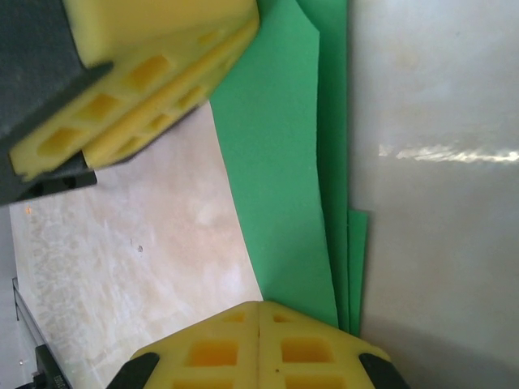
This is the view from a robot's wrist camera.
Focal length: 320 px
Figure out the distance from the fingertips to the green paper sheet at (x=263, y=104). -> 6.0 centimeters
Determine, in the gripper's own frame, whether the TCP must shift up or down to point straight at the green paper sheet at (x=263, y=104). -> up
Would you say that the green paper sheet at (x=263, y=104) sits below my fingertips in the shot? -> no
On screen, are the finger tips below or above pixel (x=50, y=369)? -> above
